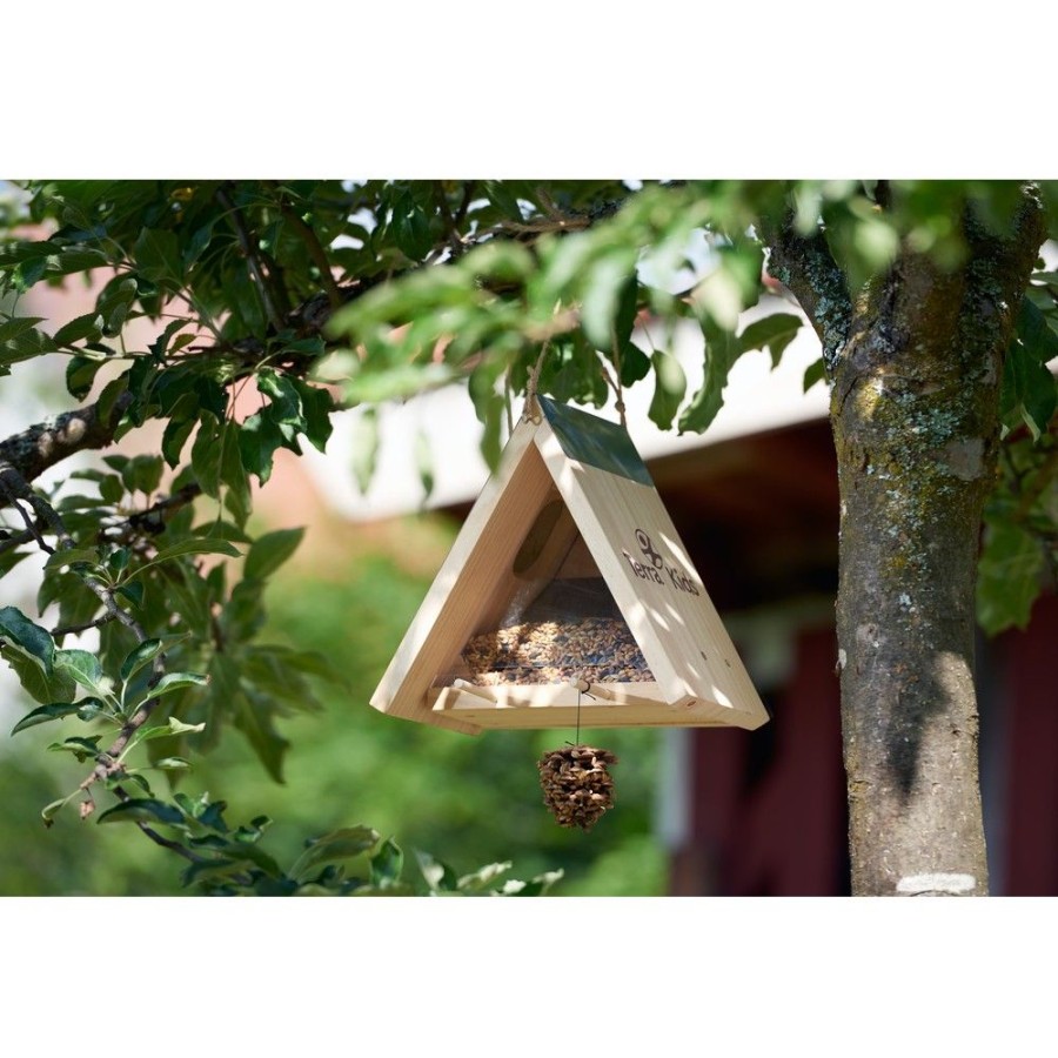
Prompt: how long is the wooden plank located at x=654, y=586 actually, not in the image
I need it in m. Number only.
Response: 0.25

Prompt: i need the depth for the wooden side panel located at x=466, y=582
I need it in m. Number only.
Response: 1.57

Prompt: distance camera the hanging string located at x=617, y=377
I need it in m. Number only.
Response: 1.58

